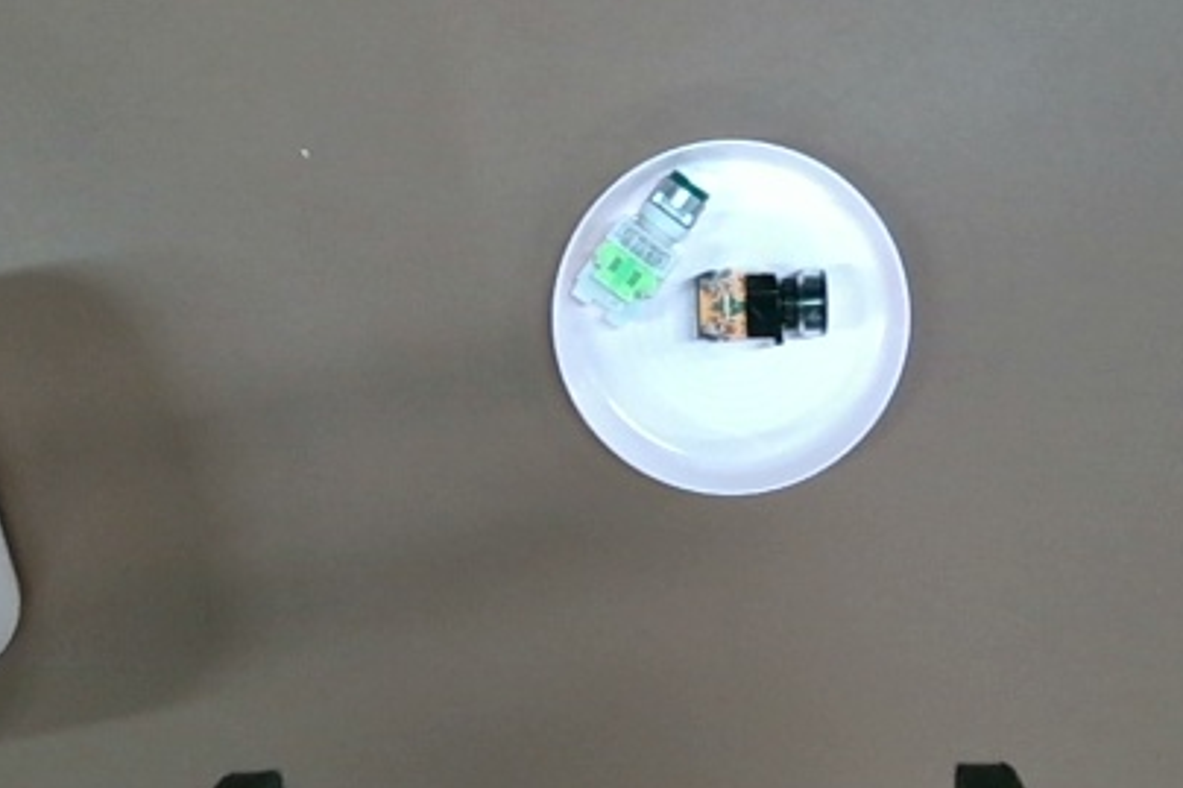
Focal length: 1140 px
The physical width of the white-looking plate seen at (718, 417) comes out to 19 centimeters.
